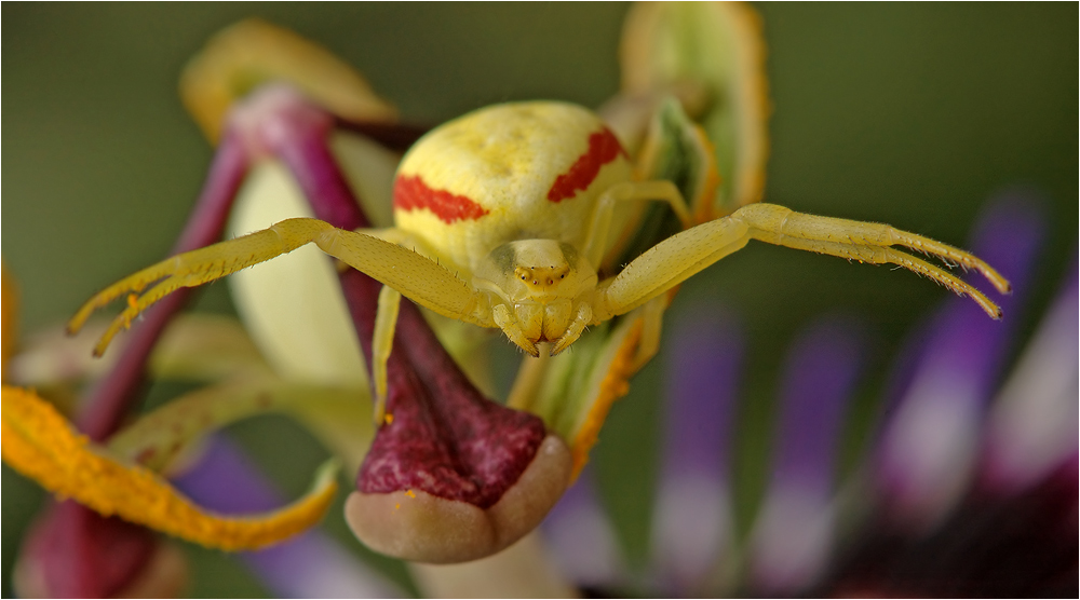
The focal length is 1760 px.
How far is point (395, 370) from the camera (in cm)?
4.6
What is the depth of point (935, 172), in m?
0.06
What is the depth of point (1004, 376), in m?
0.06
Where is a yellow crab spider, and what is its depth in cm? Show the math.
Pixel: (530, 237)
Opposite edges: (77, 315), (984, 263)
Apparent size = √((984 - 77)² + (315 - 263)²) = 908 px
Physical size ≈ 2.3 cm
Depth = focal length × physical size / apparent size = 1760 × 2.3 / 908 = 4.5 cm
